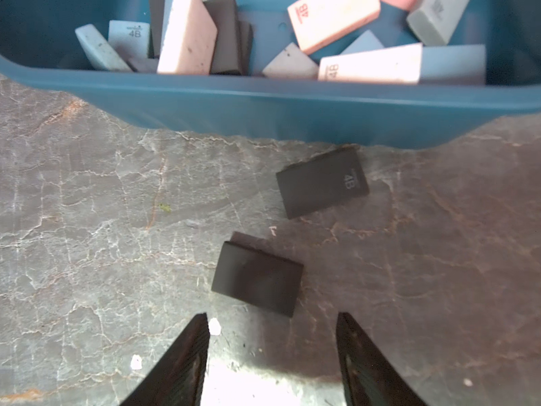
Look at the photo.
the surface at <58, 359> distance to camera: 0.136 m
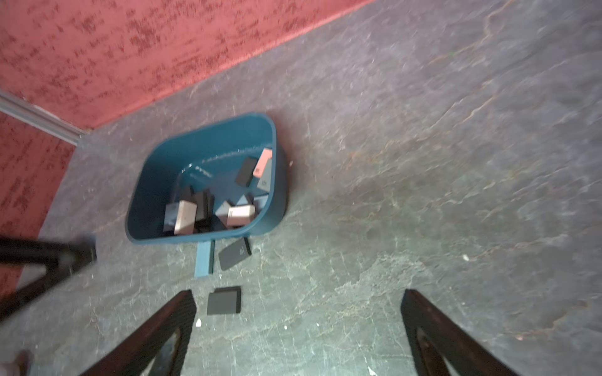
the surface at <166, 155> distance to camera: 0.366 m
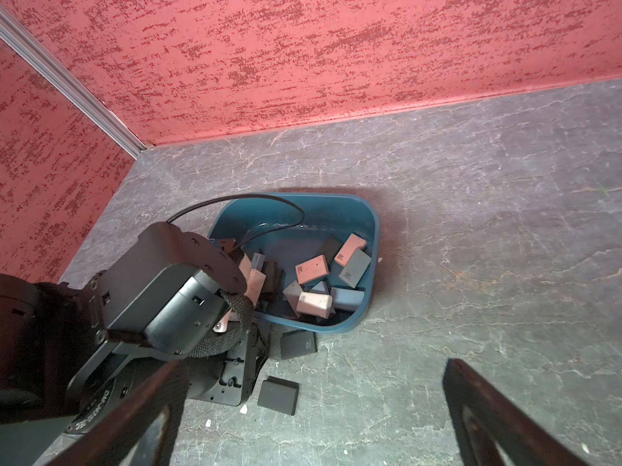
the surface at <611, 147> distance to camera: 0.326 m
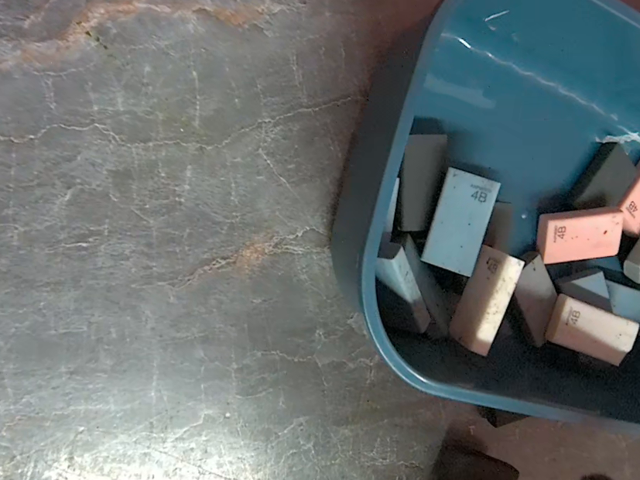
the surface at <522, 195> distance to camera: 0.287 m
